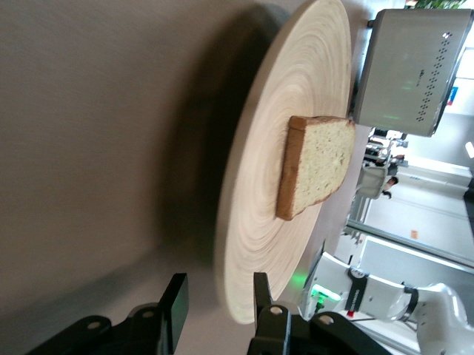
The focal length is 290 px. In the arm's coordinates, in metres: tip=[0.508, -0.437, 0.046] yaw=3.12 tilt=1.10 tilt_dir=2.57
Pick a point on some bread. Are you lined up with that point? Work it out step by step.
Bread: at (315, 166)
Going straight down, the gripper lands at: (158, 256)
Error right in the image: about 0.189 m
Error up in the image: about -0.016 m (measured parallel to the ground, though from here the point appears above the landing spot)
Image right, in the arm's axes = (cos(yaw), sin(yaw)) = (cos(3.12), sin(3.12)) = (-1.000, 0.022)
Image up, in the arm's axes = (-sin(yaw), cos(yaw)) = (-0.022, -1.000)
Move = error right * image right + error up * image up = 0.189 * (-1.000, 0.022) + (-0.016) * (-0.022, -1.000) = (-0.189, 0.020) m
Goal = tip + move = (0.508, -0.437) + (-0.189, 0.020) = (0.319, -0.417) m
Length of the move = sqrt((-0.189)^2 + 0.020^2) = 0.190 m
Lined up (within 0.02 m)? 0.190 >= 0.02, so no
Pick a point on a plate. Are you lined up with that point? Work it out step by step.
Plate: at (310, 89)
Going straight down, the gripper lands at: (158, 256)
Error right in the image: about 0.209 m
Error up in the image: about 0.059 m
Image right, in the arm's axes = (cos(yaw), sin(yaw)) = (cos(3.12), sin(3.12)) = (-1.000, 0.022)
Image up, in the arm's axes = (-sin(yaw), cos(yaw)) = (-0.022, -1.000)
Move = error right * image right + error up * image up = 0.209 * (-1.000, 0.022) + 0.059 * (-0.022, -1.000) = (-0.210, -0.054) m
Goal = tip + move = (0.508, -0.437) + (-0.210, -0.054) = (0.298, -0.491) m
Length of the move = sqrt((-0.210)^2 + (-0.054)^2) = 0.217 m
Lined up (within 0.02 m)? 0.217 >= 0.02, so no
